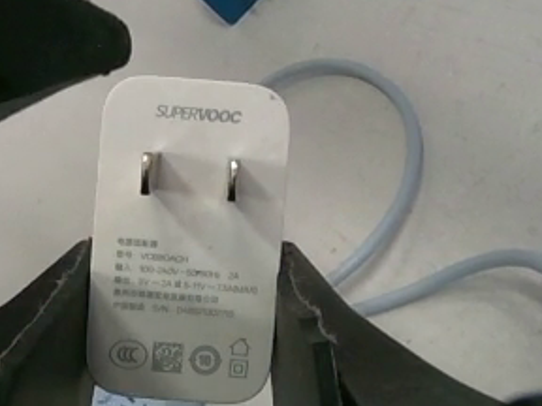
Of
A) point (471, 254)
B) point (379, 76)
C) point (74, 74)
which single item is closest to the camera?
point (74, 74)

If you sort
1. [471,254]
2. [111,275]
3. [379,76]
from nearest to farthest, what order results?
[111,275], [471,254], [379,76]

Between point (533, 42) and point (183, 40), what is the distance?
0.286 m

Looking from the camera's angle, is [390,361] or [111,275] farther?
[111,275]

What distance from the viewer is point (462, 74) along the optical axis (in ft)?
1.310

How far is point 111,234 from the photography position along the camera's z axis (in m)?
0.124

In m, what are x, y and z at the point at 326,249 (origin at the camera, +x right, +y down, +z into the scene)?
(0.029, 0.025, 0.401)

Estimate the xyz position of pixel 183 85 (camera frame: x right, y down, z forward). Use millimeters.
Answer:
(-15, -20, 125)

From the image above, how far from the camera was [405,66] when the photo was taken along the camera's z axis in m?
0.426

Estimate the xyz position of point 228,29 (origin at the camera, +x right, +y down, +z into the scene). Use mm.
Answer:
(-32, -130, 546)

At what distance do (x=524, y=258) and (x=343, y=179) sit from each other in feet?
0.422

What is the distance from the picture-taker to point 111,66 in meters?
0.214

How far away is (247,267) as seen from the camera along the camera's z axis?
12.6 cm

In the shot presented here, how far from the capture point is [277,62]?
0.495 m

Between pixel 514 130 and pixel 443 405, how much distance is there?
12.31 inches

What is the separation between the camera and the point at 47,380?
9.5cm

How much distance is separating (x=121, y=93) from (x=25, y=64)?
11.3 centimetres

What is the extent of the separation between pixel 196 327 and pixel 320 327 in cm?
3.2

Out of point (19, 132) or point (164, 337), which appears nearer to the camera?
point (164, 337)

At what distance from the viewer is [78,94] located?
25.18 inches

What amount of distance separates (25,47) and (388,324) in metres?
0.217

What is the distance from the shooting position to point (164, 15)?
1.996 feet

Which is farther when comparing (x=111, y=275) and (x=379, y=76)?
(x=379, y=76)
